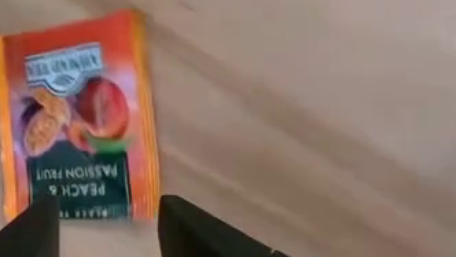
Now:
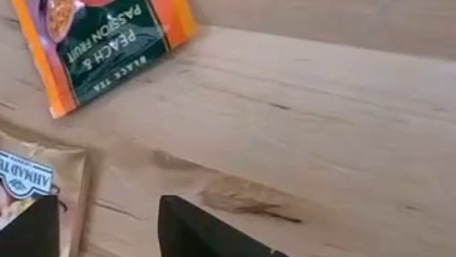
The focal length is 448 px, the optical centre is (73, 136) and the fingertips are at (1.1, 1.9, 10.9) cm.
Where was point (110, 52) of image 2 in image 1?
[77, 193]
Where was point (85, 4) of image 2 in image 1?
[68, 139]
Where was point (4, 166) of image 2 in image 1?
out of view
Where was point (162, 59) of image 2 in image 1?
[121, 220]
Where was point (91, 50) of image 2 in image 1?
[60, 180]
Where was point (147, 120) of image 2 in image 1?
out of view
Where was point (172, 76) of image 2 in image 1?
[125, 235]
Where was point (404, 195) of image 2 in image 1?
out of view
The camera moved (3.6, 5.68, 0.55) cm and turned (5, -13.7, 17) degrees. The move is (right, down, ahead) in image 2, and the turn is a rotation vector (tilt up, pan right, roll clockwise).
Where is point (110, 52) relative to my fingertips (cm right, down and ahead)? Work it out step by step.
In image 1: (77, 193)
Lens distortion: small
With the camera's turn undone = (77, 193) rotated by (-5, 13.7, -17) degrees = (209, 215)
Disparity in y = 215 - 52 = 163 px
Pixels from centre = 215 - 136 = 79 px
Depth = (focal length * move down - pixels from centre * move ahead) / disparity = (448 * 5.68 - 79 * 0.55) / 163 = (2544.64 - 43.45) / 163 = 2501.19 / 163 = 15.3 cm
Right of the camera = (x - centre x) * depth / focal length = (110 - 73) * 15.3 / 448 = 1.3 cm
Down from the camera = (y - centre y) * depth / focal length = (52 - 136) * 15.3 / 448 = -2.9 cm
From the fingertips = (right, down, depth) - fingertips = (1.3, -2.9, 15.3) - (1.1, 1.9, 10.9) = (0.2, -4.8, 4.4) cm
Between the fingers? no
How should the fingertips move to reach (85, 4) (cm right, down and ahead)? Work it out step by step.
In image 1: (68, 139)
Lens distortion: small
With the camera's turn undone = (68, 139) rotated by (-5, 13.7, -17) degrees = (183, 164)
Disparity in y = 164 - 4 = 160 px
Pixels from centre = 164 - 136 = 28 px
Depth = (focal length * move down - pixels from centre * move ahead) / disparity = (448 * 5.68 - 28 * 0.55) / 160 = (2544.64 - 15.4) / 160 = 2529.24 / 160 = 15.8 cm
Right of the camera = (x - centre x) * depth / focal length = (85 - 73) * 15.8 / 448 = 0.4 cm
Down from the camera = (y - centre y) * depth / focal length = (4 - 136) * 15.8 / 448 = -4.7 cm
From the fingertips = (right, down, depth) - fingertips = (0.4, -4.7, 15.8) - (1.1, 1.9, 10.9) = (-0.7, -6.6, 4.9) cm
Between the fingers? no
